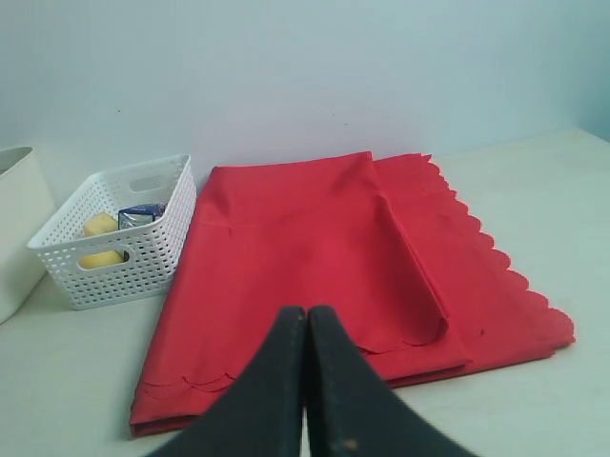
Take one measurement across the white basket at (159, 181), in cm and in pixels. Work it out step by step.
True span ~ 16.8 cm
Opposite edges: (36, 252), (190, 220)
Span in pixels = sqrt((190 - 36)**2 + (252 - 220)**2) = 157 px
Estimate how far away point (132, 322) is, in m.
0.480
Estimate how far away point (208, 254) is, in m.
0.532
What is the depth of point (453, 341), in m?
0.360
